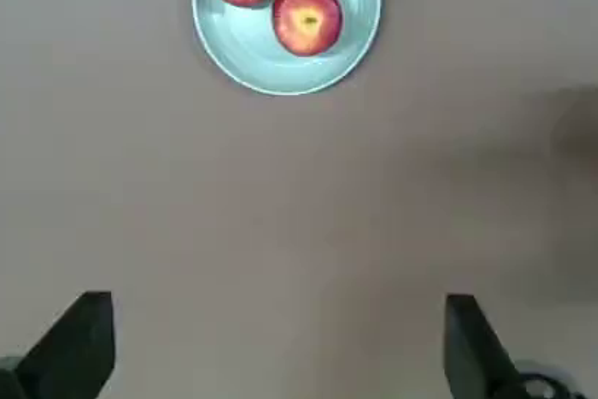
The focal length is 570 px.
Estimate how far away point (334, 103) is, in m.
0.64
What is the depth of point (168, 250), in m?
0.68
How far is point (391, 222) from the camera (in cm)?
66.0
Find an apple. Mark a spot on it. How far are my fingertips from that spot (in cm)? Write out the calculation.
Where the fingertips would meet: at (282, 303), depth ≈ 15.6 cm
Apple: at (304, 12), depth ≈ 56.2 cm
Forward = object depth - fingertip depth = 56.2 - 15.6 = 40.6 cm
Right of the fingertips ≈ 0.1 cm
Down from the fingertips ≈ -15.6 cm
Distance = √(forward² + right² + down²) = √(40.6² + 0.1² + (-15.6)²) = 43.5 cm
